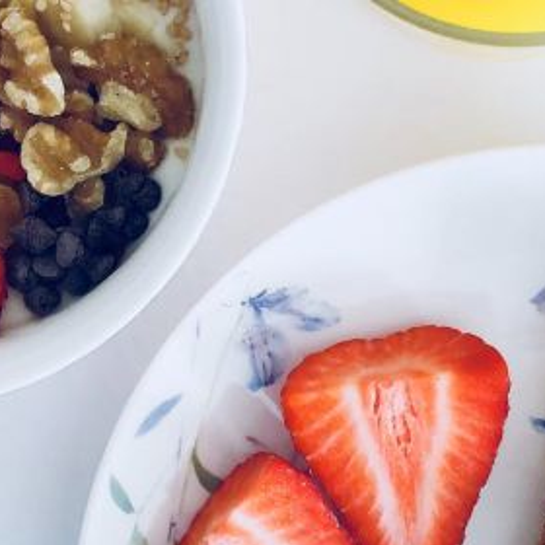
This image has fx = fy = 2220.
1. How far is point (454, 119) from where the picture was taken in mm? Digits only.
454
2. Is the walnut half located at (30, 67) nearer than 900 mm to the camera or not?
Yep.
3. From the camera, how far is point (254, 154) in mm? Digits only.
451
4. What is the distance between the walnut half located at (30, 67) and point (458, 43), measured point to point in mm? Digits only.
94
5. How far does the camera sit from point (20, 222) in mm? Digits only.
412
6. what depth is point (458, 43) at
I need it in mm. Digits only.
449
